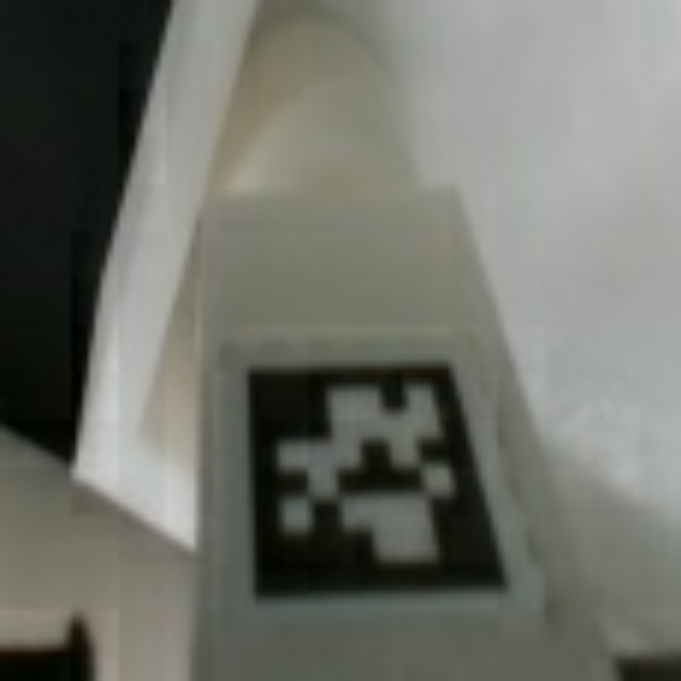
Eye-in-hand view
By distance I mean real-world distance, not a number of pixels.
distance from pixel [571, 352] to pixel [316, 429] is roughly 9 centimetres
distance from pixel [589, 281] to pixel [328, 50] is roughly 5 centimetres
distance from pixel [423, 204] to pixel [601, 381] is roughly 7 centimetres
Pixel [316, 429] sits 8 centimetres from the camera.
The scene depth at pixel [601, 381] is 16 centimetres.
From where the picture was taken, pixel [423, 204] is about 10 centimetres away.
